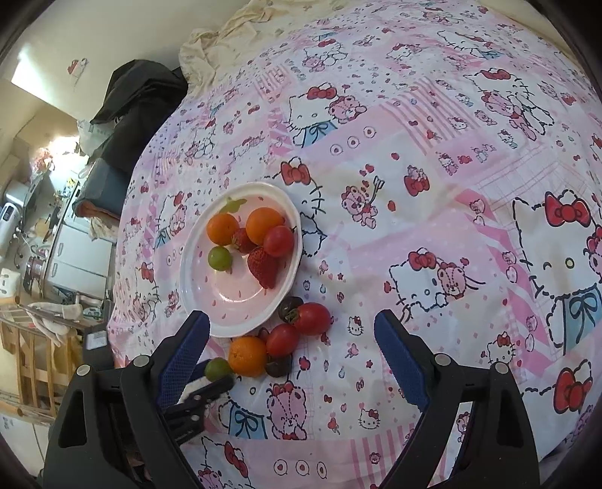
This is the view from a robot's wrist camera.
Pixel (298, 114) lies at roughly 0.305 m from the camera.
From where the picture was taken, pixel (168, 224) is about 0.377 m away.
The Euclidean distance from pixel (168, 224) to pixel (298, 114) measures 0.290 m.
Measured in 3D, the distance from pixel (350, 274) to pixel (101, 179) is 0.695 m.
Between pixel (350, 274) and pixel (262, 81), the nearer to the camera turns out to be pixel (350, 274).
